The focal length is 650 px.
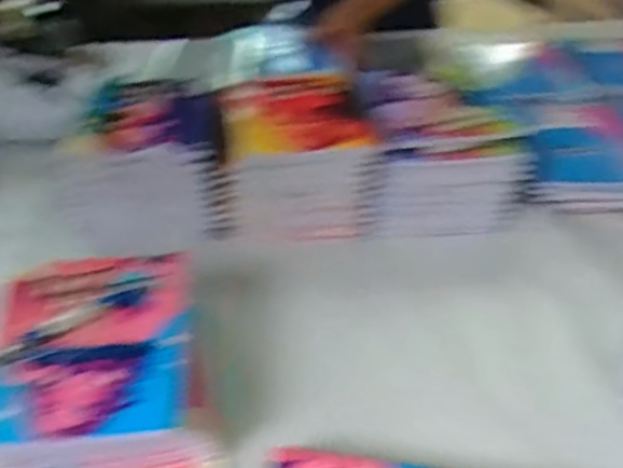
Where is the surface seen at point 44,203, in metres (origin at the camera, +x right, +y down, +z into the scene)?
(-0.314, -0.036, 0.769)

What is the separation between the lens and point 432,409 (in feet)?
1.784

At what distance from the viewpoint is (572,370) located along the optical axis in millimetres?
559

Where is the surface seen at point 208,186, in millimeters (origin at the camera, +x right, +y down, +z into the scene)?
(-110, -51, 701)

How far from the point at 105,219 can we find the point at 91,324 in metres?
0.303

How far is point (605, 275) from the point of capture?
2.190ft

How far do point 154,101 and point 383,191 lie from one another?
0.964 ft

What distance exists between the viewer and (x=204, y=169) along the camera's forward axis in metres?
0.691

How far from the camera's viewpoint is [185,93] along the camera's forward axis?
0.804 meters

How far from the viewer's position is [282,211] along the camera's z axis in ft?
2.397

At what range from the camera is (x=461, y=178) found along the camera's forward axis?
2.305 feet

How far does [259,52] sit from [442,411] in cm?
87.9

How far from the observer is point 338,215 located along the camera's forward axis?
73.3 centimetres

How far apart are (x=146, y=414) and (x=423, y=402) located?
231mm

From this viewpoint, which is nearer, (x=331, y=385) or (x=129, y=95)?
(x=331, y=385)

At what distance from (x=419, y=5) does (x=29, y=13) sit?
0.782 metres

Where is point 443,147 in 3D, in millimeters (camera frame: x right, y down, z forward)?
(142, -93, 701)

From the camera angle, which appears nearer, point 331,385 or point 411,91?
point 331,385

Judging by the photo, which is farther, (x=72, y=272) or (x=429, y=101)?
(x=429, y=101)

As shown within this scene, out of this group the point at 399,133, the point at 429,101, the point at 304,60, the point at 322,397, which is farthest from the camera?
the point at 304,60

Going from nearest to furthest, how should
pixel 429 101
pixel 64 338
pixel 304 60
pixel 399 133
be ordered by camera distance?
1. pixel 64 338
2. pixel 399 133
3. pixel 429 101
4. pixel 304 60

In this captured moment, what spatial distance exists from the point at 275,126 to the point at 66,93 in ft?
1.221

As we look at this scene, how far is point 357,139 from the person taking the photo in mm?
701
